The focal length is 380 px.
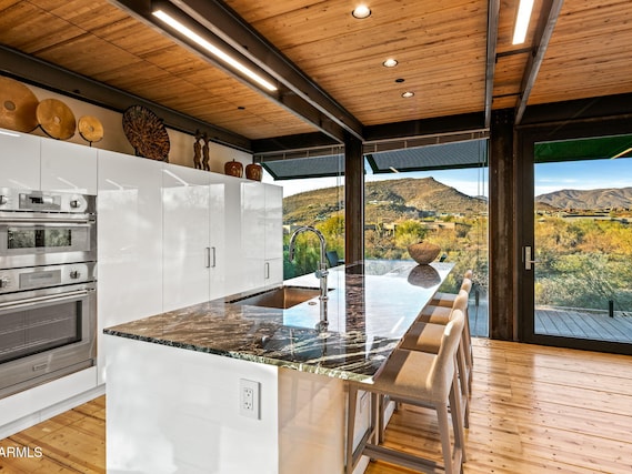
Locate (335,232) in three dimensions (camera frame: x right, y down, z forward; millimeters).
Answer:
(297, -64, 5573)

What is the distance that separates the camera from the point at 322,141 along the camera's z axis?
215 inches

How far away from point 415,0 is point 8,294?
3.13 meters

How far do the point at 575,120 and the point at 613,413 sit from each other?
3.03 metres

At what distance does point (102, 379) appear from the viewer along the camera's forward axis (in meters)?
3.04

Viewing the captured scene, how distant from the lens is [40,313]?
2634 millimetres

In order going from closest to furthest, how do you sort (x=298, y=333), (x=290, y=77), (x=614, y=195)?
(x=298, y=333), (x=290, y=77), (x=614, y=195)

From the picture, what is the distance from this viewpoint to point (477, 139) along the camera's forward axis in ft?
15.3

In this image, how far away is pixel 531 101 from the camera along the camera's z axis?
4.20 meters

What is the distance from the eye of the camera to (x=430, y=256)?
370 centimetres

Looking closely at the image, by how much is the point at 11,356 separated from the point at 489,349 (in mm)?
4281

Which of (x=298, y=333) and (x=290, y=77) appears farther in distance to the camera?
(x=290, y=77)

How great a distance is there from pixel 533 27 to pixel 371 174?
2927mm

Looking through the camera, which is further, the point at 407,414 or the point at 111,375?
the point at 407,414

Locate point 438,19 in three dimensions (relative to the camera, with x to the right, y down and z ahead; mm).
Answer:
(790, -1406, 2438)

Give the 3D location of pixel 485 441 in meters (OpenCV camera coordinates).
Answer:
(1.08, 1.30, 2.39)

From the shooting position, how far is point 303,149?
5.60 meters

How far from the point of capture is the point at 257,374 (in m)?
1.24

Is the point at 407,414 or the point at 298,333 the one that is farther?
the point at 407,414

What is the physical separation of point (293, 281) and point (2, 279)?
6.16 feet

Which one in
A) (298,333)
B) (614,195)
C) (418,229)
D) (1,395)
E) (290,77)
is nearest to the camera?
(298,333)

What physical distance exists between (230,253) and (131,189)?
1.47m

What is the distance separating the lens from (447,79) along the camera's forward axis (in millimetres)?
3454
